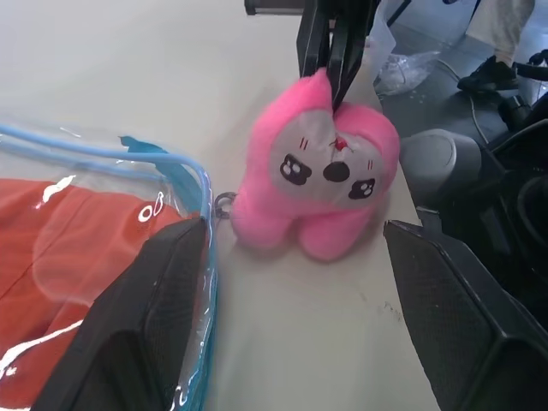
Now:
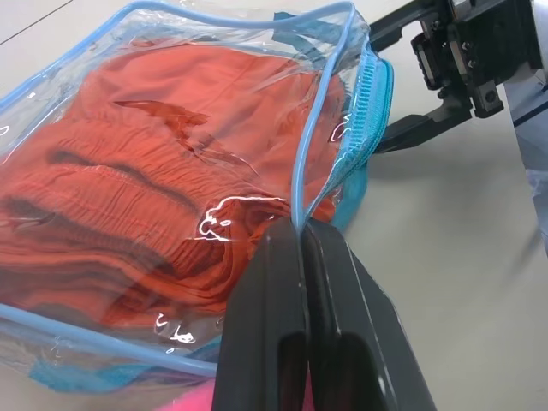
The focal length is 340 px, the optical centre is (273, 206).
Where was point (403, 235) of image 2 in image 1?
hidden
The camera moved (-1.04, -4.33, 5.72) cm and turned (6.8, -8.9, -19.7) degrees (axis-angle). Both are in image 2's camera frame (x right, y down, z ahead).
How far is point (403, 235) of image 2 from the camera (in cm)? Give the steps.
Match in image 1: hidden, so can't triangulate
Depth ≈ 18.6 cm
